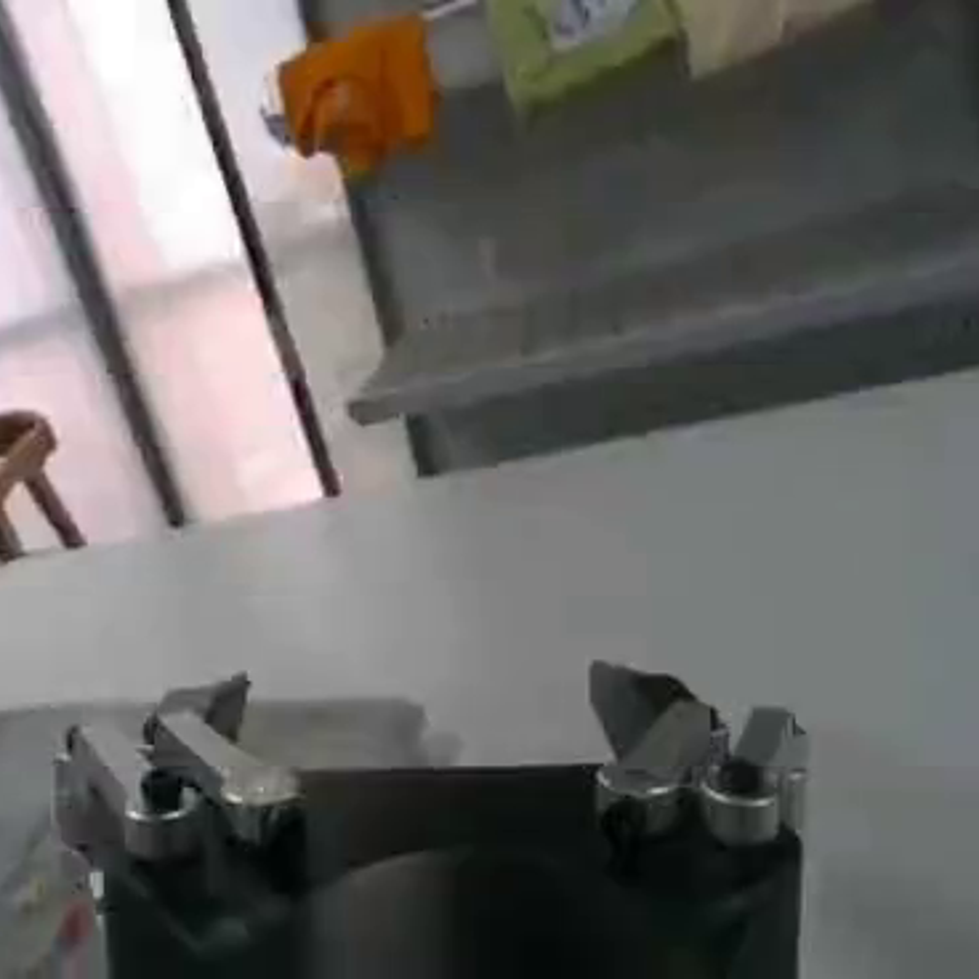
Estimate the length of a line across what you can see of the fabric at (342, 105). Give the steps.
Real size ≈ 18.0 cm
Endpoints: (287, 121), (433, 79)
Apparent size = sqrt((433 - 287)^2 + (121 - 79)^2) = 152 px
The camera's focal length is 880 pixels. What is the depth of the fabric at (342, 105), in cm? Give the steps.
Distance = focal length * real size / apparent size = 880 * 18.0 / 152 = 104.2 cm
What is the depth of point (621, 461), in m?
0.542
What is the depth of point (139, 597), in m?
0.558
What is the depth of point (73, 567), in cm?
65.6
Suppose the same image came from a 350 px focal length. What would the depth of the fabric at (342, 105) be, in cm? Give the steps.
Distance = focal length * real size / apparent size = 350 * 18.0 / 152 = 41.4 cm
